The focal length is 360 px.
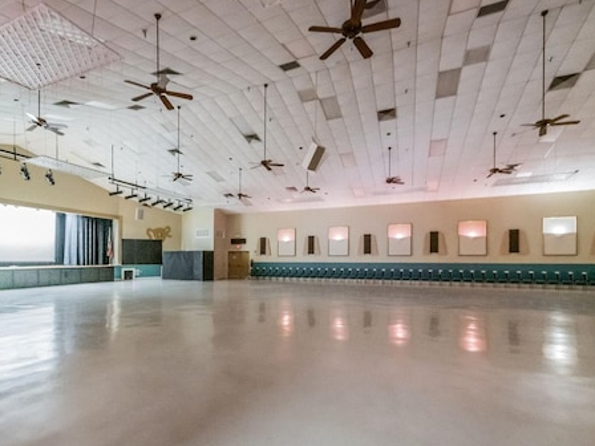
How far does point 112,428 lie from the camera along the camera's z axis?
2.34m

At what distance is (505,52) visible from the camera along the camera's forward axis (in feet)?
25.1

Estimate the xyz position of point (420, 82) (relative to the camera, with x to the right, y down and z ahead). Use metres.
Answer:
(2.65, -3.11, 8.55)

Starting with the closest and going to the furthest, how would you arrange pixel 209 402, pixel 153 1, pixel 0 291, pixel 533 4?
pixel 209 402 → pixel 153 1 → pixel 533 4 → pixel 0 291

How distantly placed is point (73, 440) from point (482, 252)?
17.1 metres

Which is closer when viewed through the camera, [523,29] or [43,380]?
[43,380]

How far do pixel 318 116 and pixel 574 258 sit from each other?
12.4 m

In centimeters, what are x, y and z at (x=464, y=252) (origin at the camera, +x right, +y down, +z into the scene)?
(711, 136, 1674)

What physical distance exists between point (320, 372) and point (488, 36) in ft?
22.2

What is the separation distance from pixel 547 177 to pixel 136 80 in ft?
45.3

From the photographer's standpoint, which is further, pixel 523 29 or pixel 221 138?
pixel 221 138

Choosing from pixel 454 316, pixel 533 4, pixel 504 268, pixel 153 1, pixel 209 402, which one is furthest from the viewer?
pixel 504 268

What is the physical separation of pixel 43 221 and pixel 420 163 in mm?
15284

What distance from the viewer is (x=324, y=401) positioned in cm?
303

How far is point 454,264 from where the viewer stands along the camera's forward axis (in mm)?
16855

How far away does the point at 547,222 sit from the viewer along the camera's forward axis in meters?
15.9

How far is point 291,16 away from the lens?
226 inches

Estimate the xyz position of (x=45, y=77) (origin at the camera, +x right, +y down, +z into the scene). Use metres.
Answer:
(-3.80, -2.19, 4.94)

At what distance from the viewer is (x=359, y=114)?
997 centimetres

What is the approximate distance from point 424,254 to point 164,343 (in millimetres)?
14603

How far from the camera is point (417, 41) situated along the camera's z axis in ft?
23.1

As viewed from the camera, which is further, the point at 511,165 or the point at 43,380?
the point at 511,165

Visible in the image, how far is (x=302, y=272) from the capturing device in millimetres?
18925
